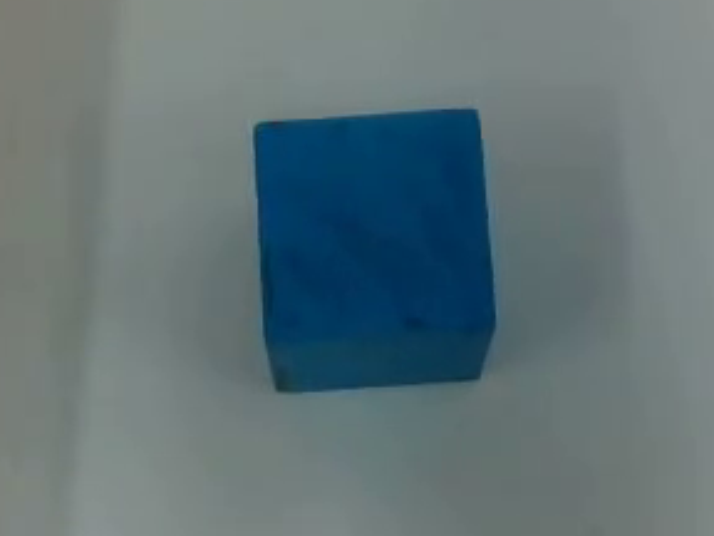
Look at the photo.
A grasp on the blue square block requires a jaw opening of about 48 millimeters.
